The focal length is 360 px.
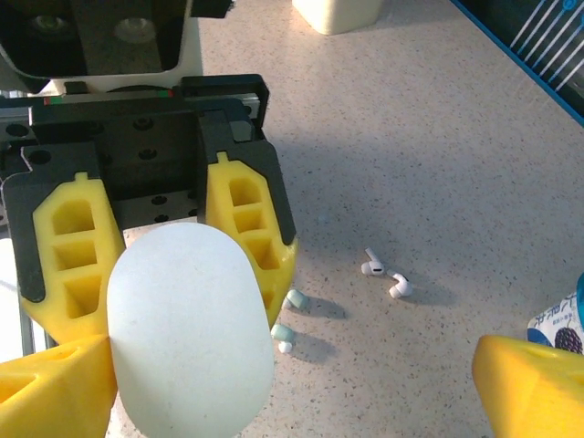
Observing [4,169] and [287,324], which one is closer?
[4,169]

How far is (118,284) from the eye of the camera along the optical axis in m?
0.09

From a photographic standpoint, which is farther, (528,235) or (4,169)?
(528,235)

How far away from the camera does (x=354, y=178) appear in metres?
0.43

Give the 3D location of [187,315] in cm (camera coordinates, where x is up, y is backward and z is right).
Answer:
(-2.4, -9.3, -2.8)

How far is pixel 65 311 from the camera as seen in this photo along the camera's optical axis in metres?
0.10

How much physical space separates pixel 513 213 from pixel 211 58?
459mm

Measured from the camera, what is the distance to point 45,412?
0.07 metres

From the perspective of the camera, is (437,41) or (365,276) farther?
(437,41)

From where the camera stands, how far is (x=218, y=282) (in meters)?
0.10

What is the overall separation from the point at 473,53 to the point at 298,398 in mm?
579

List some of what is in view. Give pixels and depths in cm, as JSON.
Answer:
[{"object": "case", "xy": [187, 328], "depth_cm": 9.1}]

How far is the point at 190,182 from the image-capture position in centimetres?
16.0

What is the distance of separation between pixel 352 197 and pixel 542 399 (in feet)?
1.18

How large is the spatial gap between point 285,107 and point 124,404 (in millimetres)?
449

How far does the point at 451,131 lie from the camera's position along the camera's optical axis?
485 millimetres

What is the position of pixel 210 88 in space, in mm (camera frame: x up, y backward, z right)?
(53, -141, -33)

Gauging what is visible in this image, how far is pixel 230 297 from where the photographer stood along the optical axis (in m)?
0.10
